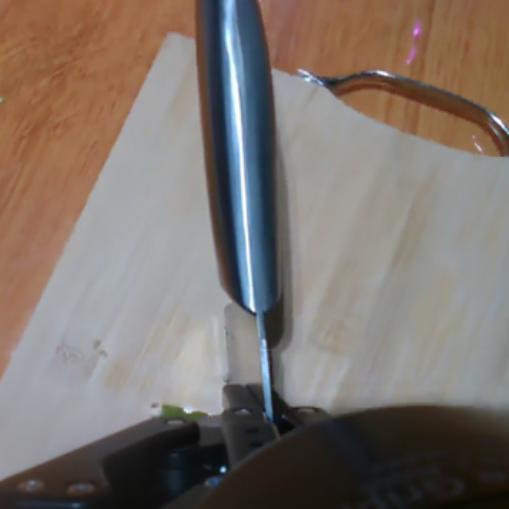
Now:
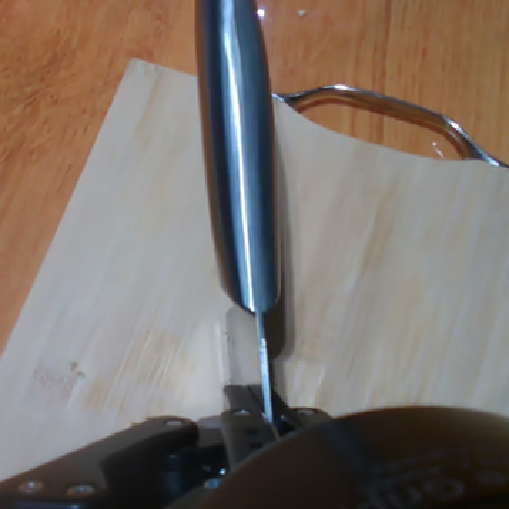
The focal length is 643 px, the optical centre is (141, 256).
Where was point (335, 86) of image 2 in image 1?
[377, 71]
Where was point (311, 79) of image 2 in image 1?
[348, 66]
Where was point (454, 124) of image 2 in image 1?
[496, 119]
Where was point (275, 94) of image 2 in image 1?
[313, 78]
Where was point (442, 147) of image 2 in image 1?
[482, 142]
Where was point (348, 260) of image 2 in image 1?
[377, 257]
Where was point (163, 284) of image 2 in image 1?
[186, 271]
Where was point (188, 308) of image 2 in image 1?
[210, 297]
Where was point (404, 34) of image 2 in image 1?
[451, 24]
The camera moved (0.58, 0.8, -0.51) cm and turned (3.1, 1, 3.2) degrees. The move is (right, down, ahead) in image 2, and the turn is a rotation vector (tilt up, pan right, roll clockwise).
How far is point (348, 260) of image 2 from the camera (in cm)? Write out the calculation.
In image 1: (377, 257)
Lens distortion: small
Without the rotation = (377, 257) rotated by (-3.1, -1, -3.2) degrees = (365, 279)
Shift in y = 279 - 260 = 19 px
Pixels from centre = 279 - 256 = 23 px
Depth = (focal length · move down - pixels from centre · move ahead) / shift = (643 · 0.8 - 23 · (-0.51)) / 19 = (514.4 - (-11.73)) / 19 = 526.13 / 19 = 27.7 cm
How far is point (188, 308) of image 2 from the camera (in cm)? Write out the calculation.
In image 1: (210, 297)
Lens distortion: small
Without the rotation = (210, 297) rotated by (-3.1, -1, -3.2) degrees = (202, 328)
Shift in y = 328 - 308 = 20 px
Pixels from centre = 328 - 256 = 72 px
Depth = (focal length · move down - pixels from centre · move ahead) / shift = (643 · 0.8 - 72 · (-0.51)) / 20 = (514.4 - (-36.72)) / 20 = 551.12 / 20 = 27.6 cm
